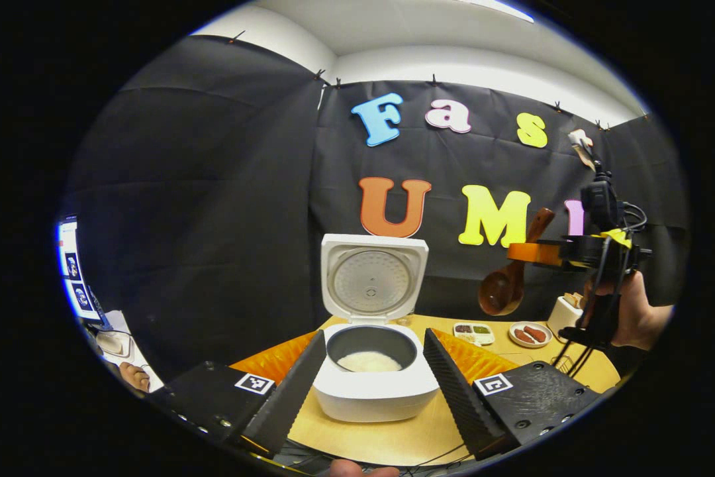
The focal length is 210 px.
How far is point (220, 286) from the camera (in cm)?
57.9
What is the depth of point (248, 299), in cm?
67.9
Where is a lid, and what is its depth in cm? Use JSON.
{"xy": [373, 265], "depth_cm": 43.9}
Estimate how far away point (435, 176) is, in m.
0.82
